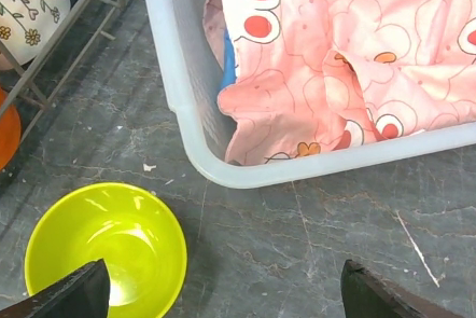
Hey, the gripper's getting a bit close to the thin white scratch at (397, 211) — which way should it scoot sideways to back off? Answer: left
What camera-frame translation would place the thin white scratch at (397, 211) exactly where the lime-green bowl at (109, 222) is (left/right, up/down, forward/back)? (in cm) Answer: left by 23.4, down by 0.9, back by 1.8
